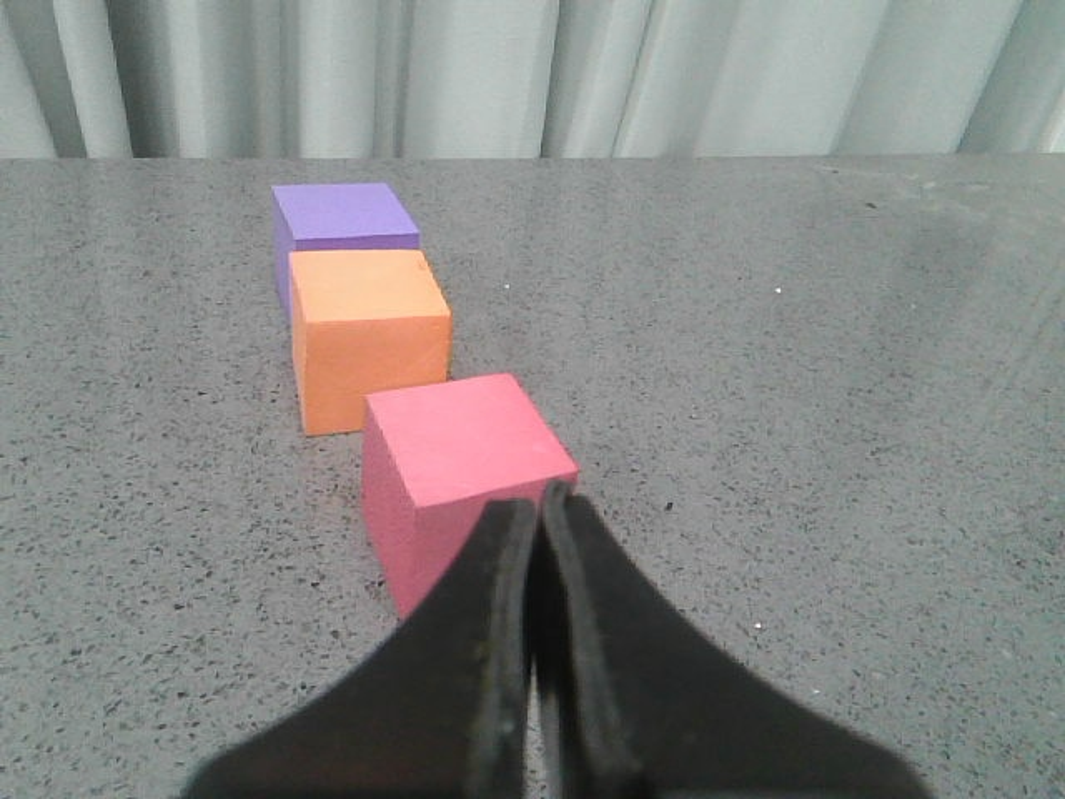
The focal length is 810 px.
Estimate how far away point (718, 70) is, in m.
0.713
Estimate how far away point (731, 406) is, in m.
0.421
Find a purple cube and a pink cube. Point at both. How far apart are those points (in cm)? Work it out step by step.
Purple cube: at (326, 215), depth ~ 40.2 cm
Pink cube: at (456, 445), depth ~ 27.6 cm
Offset across the image ~ 12.6 cm
Depth offset = 40.2 - 27.6 = 12.6 cm
Distance = sqrt(offset across the image**2 + depth offset**2) = sqrt(12.6**2 + 12.6**2) = 17.8 cm
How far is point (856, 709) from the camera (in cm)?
28.3
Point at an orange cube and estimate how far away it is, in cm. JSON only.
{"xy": [371, 315], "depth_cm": 33.3}
